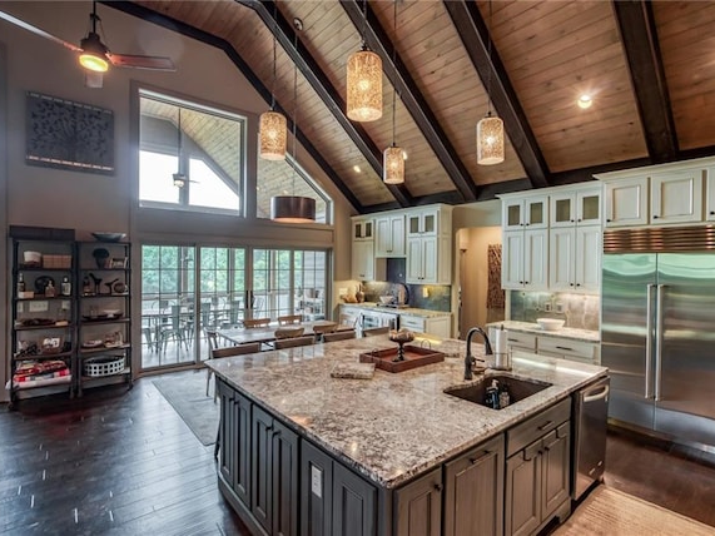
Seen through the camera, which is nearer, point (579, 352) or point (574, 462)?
point (574, 462)

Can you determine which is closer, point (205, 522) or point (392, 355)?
point (205, 522)

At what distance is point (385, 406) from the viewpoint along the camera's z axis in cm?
204

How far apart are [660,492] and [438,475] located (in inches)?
98.3

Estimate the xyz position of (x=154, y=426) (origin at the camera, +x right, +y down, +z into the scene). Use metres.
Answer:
(-2.11, 1.65, 3.96)

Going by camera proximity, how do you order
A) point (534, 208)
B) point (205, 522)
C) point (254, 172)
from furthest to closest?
point (254, 172) > point (534, 208) > point (205, 522)

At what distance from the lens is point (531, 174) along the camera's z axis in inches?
201

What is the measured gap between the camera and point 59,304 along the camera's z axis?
16.6 ft

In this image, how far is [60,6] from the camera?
16.2 ft

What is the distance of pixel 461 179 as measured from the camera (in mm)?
5840

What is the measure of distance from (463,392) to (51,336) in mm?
5399

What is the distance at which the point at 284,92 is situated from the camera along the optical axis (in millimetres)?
6583

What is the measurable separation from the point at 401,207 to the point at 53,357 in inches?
229

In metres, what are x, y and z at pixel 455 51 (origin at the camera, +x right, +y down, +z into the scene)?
(1.14, -2.52, 4.36)

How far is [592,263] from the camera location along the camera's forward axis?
4.36 m

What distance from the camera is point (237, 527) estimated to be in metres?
2.46

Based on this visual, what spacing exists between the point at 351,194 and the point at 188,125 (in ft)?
10.7

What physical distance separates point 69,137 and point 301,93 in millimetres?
3359

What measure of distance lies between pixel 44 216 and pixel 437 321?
566 cm

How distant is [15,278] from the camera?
15.0ft

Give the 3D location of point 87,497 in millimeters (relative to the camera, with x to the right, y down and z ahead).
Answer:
(-1955, 1663, 2762)

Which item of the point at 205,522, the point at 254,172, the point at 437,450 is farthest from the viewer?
the point at 254,172

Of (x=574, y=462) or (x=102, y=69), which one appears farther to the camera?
(x=102, y=69)
